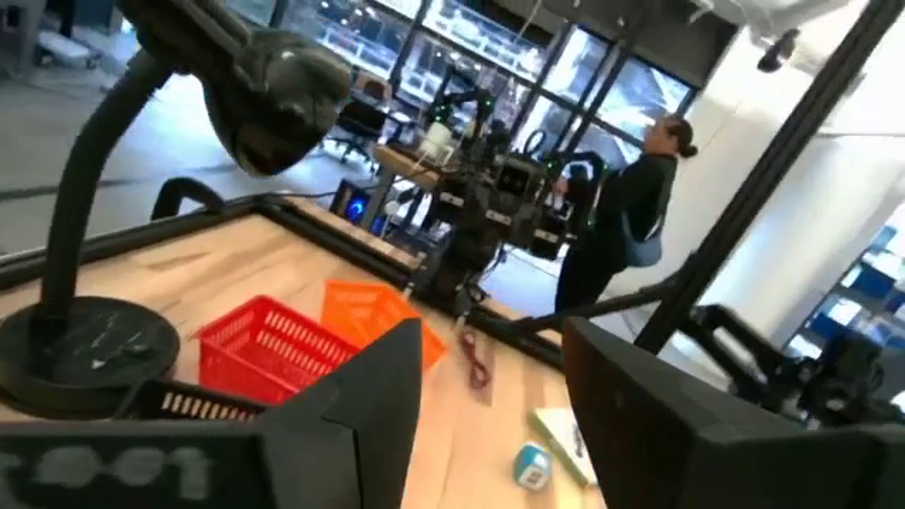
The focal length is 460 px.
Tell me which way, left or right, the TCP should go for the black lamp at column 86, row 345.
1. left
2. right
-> 1. left
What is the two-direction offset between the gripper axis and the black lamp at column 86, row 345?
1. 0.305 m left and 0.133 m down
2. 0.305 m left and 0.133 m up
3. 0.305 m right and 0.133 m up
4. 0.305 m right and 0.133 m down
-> 1. 0.305 m left and 0.133 m down
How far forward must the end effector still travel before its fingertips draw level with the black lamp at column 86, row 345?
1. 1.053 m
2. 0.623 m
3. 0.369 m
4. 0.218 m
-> 4. 0.218 m
